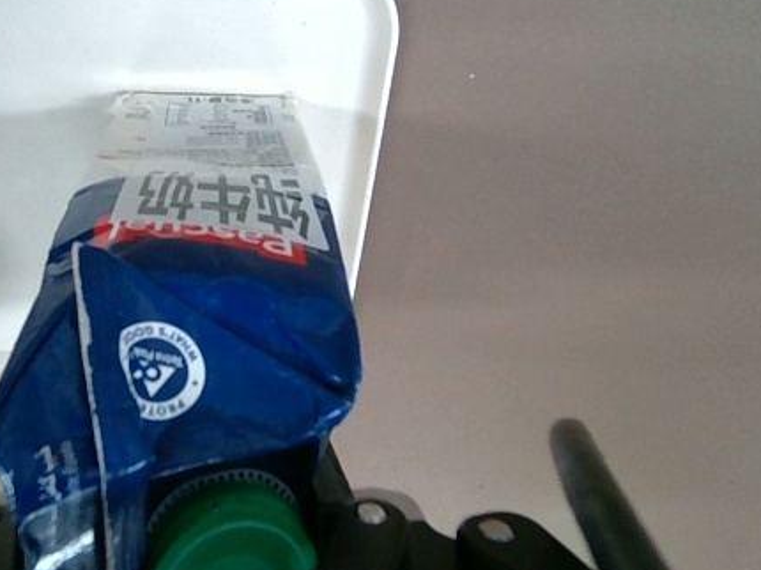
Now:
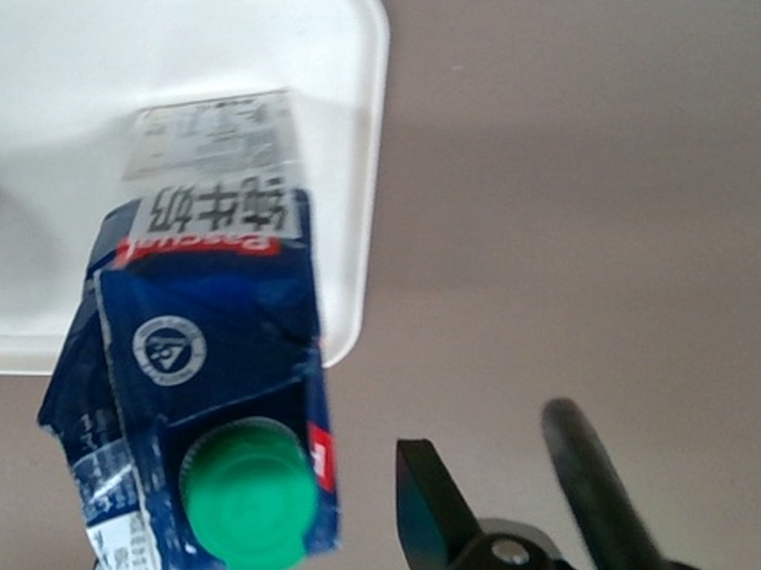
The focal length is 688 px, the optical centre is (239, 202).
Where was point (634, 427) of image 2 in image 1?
[623, 470]
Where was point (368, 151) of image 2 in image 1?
[368, 161]
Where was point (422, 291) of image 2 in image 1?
[412, 318]
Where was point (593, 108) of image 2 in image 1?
[613, 128]
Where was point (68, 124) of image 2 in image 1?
[27, 112]
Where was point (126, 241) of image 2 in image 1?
moved
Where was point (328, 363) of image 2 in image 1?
hidden
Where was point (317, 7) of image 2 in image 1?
out of view
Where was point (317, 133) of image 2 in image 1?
[312, 138]
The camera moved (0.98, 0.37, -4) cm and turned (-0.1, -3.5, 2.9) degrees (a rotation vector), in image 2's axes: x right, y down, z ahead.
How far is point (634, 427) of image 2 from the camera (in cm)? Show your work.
Match in image 1: (623, 470)
Lens distortion: small
With the camera's turn undone = (623, 470) rotated by (0.1, 3.5, -2.9) degrees = (694, 457)
Shift in x = 694 - 634 = 60 px
Pixels from centre = 694 - 239 = 455 px
Depth = (focal length · move right - pixels from centre · move ahead) / shift = (688 · 0.98 - 455 · (-4)) / 60 = (674.24 - (-1820)) / 60 = 2494.24 / 60 = 41.6 cm
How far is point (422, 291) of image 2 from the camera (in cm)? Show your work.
Match in image 1: (412, 318)
Lens distortion: small
With the camera's turn undone = (412, 318) rotated by (0.1, 3.5, -2.9) degrees = (463, 309)
Shift in x = 463 - 422 = 41 px
Pixels from centre = 463 - 239 = 224 px
Depth = (focal length · move right - pixels from centre · move ahead) / shift = (688 · 0.98 - 224 · (-4)) / 41 = (674.24 - (-896)) / 41 = 1570.24 / 41 = 38.3 cm
